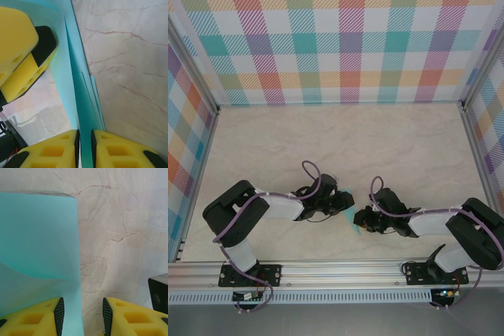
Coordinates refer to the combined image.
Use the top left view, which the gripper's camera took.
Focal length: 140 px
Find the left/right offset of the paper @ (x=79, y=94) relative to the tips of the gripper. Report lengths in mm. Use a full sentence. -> I need to move sideways to line up with the paper @ (x=79, y=94), and the move is 4 millimeters to the left.
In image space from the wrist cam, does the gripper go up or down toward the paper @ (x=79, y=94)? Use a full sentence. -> In the wrist camera image, pointing straight at the paper @ (x=79, y=94) requires the gripper to move up.
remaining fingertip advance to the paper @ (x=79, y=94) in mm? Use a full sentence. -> Moving straight along its axis, the tool tip reaches the level of the paper @ (x=79, y=94) after 12 millimeters.
